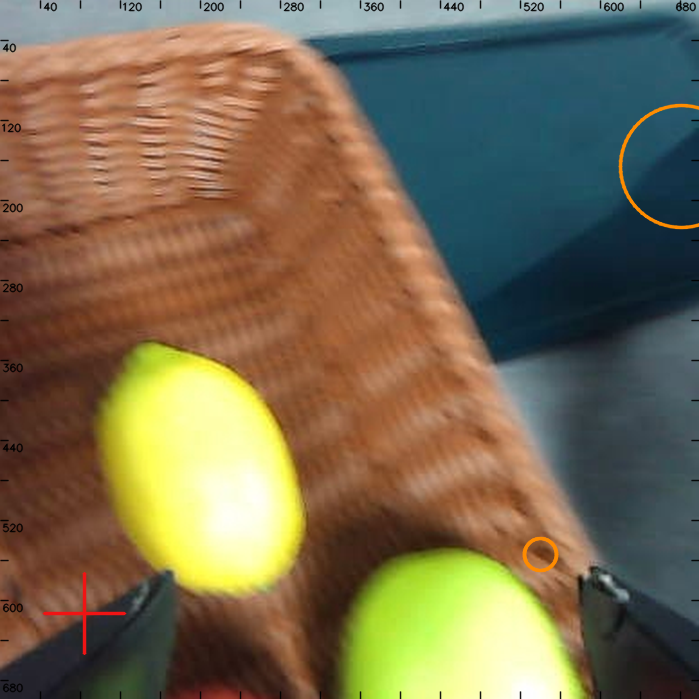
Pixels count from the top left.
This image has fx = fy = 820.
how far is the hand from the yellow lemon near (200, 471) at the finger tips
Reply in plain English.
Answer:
Around 0.117m to the yellow lemon near (200, 471).
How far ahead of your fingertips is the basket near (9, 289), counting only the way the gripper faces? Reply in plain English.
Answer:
Around 0.172m to go.
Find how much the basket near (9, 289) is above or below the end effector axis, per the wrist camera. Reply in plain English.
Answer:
Just 0.018m up.
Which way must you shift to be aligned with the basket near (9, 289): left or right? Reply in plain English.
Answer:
Left, I think.
